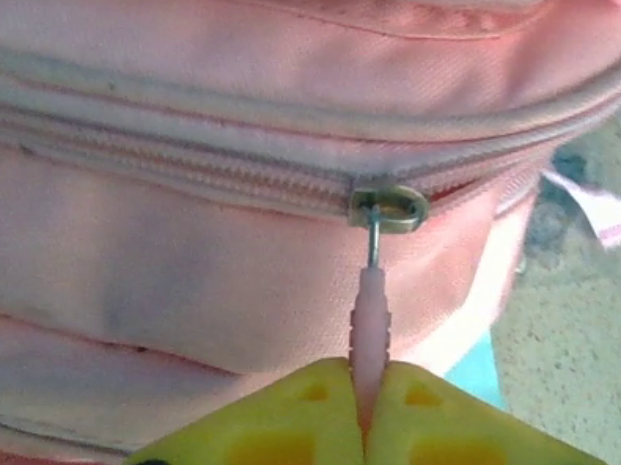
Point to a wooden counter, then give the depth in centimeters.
no wooden counter visible

Give me the range from the camera to the point at <518, 426>. Use centimeters. Digits only.
7.2

Find a metal slider. Give the pixel, then the depth in centimeters.
<387, 209>, 11.1 centimetres

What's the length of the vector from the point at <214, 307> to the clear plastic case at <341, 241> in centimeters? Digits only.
not in the image

